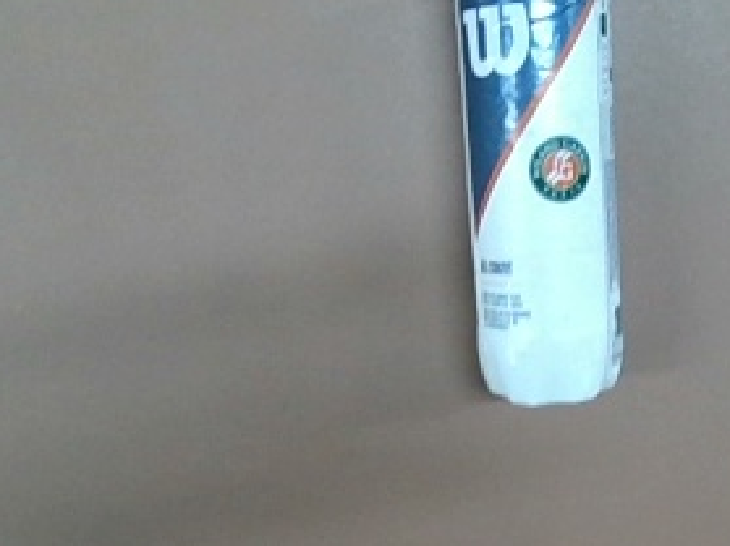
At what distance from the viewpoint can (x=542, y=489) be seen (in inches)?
22.63

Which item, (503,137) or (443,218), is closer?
(503,137)

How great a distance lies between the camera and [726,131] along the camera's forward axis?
53.7 cm

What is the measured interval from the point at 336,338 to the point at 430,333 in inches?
2.07

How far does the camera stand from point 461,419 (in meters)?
0.573

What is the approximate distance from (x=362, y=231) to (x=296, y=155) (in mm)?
52

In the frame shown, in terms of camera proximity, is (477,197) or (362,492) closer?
(477,197)

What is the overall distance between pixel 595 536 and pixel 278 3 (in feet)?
1.125

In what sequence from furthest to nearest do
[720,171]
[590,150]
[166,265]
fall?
1. [166,265]
2. [720,171]
3. [590,150]

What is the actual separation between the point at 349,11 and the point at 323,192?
0.093 meters

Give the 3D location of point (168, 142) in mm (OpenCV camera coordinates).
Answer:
(-102, -67, 565)

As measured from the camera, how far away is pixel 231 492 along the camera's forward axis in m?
0.592

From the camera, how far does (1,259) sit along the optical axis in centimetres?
58.2

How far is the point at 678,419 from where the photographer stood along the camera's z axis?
0.562 m

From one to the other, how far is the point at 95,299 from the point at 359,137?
172 millimetres

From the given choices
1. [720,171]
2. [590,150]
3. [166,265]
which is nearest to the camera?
[590,150]

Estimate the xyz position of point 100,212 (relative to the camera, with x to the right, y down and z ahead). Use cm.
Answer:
(-14.1, -3.1, 57.4)

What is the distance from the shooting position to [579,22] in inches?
18.65

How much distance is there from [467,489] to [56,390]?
241 mm

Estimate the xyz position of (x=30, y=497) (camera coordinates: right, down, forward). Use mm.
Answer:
(-195, 132, 603)

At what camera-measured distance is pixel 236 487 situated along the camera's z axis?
0.591 metres

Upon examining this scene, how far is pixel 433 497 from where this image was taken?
1.909ft

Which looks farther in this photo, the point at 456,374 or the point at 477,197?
the point at 456,374
